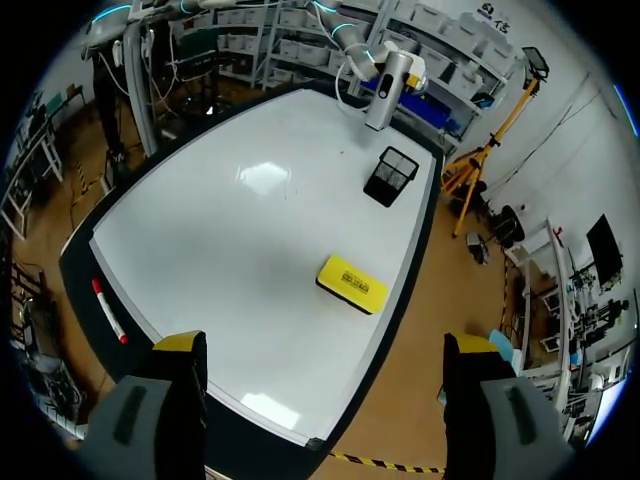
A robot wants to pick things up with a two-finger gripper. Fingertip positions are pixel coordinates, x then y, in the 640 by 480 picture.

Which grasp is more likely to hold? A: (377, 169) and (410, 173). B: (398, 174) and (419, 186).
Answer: B

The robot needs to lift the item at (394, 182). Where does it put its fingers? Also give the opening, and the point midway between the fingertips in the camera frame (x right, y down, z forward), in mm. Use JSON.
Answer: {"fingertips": [[376, 159], [412, 183]], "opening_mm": 90, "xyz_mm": [147, -155, 410]}

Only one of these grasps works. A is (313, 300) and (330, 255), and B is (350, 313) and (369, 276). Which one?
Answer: B

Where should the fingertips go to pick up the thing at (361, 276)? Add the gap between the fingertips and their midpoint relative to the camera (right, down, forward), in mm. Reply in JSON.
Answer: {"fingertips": [[350, 316], [370, 273]], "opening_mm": 85, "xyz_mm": [57, 80, 330]}

